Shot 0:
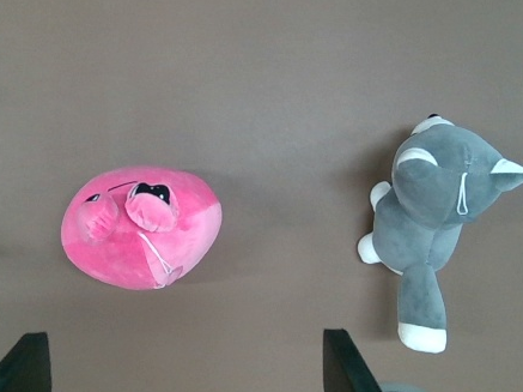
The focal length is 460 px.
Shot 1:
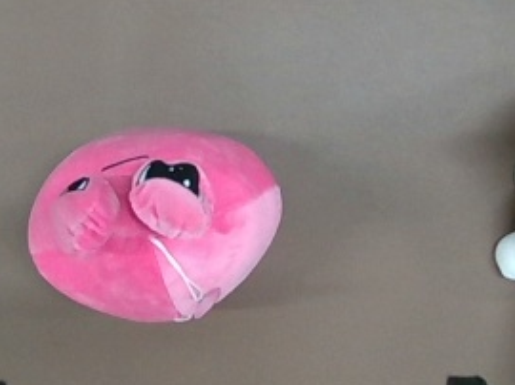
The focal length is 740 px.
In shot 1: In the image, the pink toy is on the left.
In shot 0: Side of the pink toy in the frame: left.
